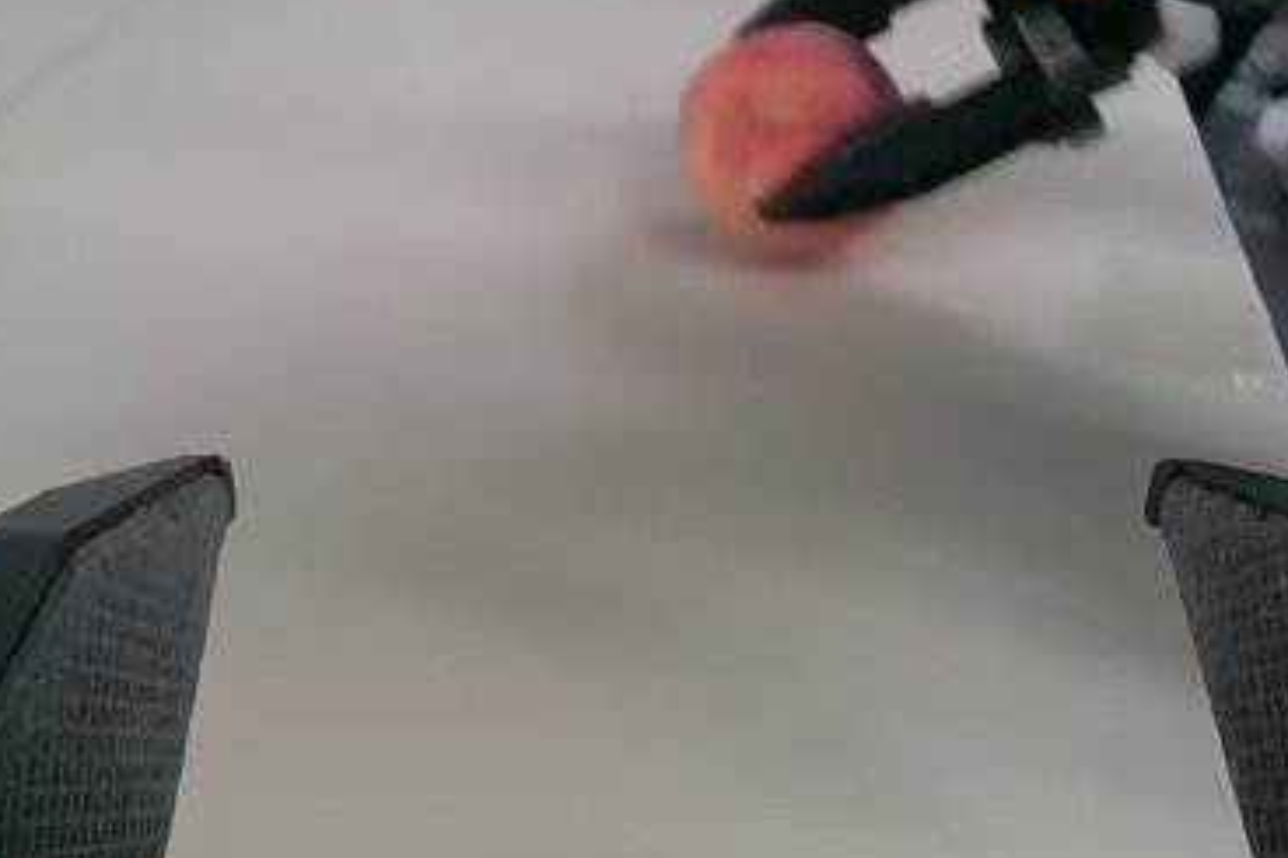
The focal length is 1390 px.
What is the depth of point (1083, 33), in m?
0.321
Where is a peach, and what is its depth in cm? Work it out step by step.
Location: (778, 127)
Edge pixels: (753, 249), (805, 27)
Span in the image = sqrt((805 - 753)^2 + (249 - 27)^2) = 228 px
Actual span ≈ 5.9 cm
Distance = focal length * actual span / span in the image = 1390 * 5.9 / 228 = 36.0 cm
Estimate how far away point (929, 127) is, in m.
0.341
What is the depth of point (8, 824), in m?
0.067
